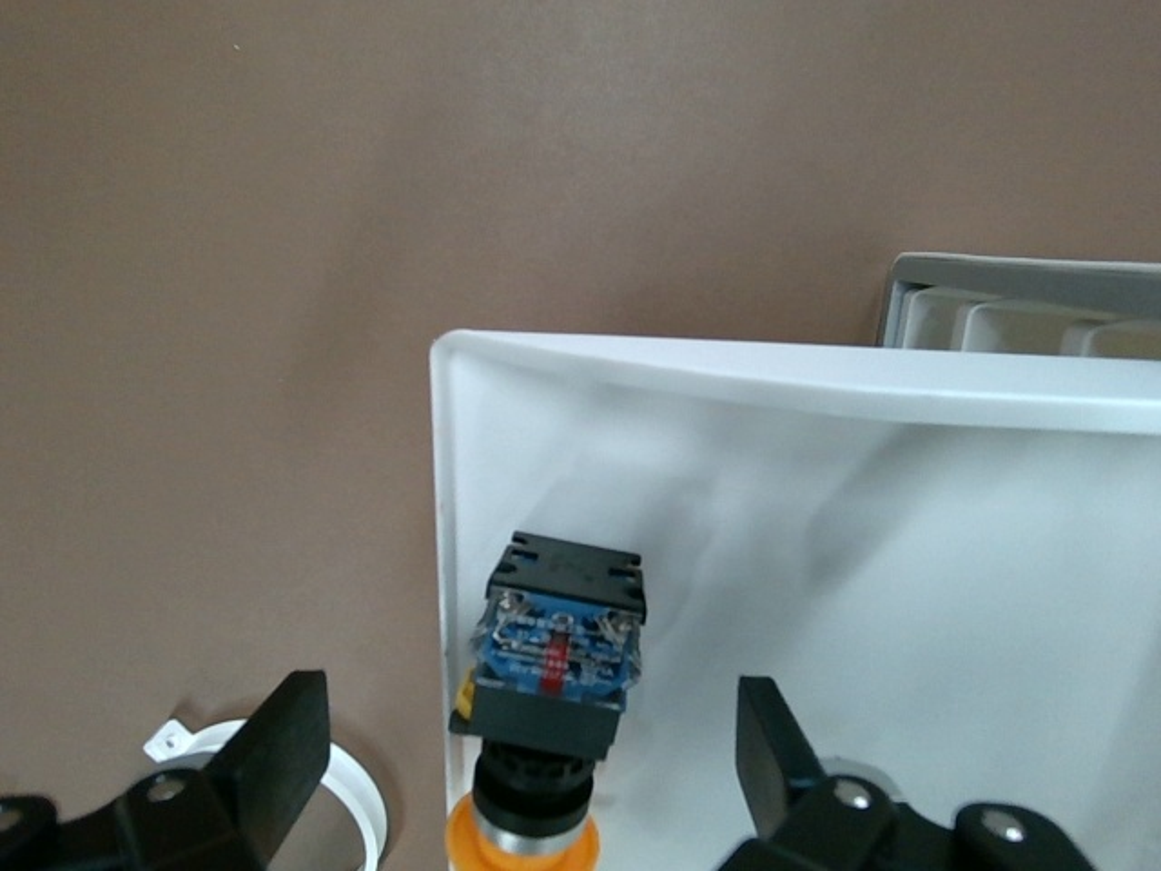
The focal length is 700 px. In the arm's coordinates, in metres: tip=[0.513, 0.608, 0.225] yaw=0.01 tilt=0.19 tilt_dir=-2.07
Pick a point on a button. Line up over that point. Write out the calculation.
Button: pixel (554, 663)
Where the gripper would land: (538, 693)
Gap right in the image ≈ 0.006 m
Gap up in the image ≈ 0.017 m
Image right, in the arm's axes = (cos(yaw), sin(yaw)) = (cos(0.01), sin(0.01)) = (1.000, 0.010)
Image up, in the arm's axes = (-sin(yaw), cos(yaw)) = (-0.010, 1.000)
Move = gap right × image right + gap up × image up = 0.006 × (1.000, 0.010) + 0.017 × (-0.010, 1.000) = (0.006, 0.017) m
New position = tip + move = (0.513, 0.608) + (0.006, 0.017) = (0.519, 0.625) m
Length of the move = √(0.006² + 0.017²) = 0.018 m
Lined up before the move (within 0.02 m)? 0.018 < 0.02, so yes
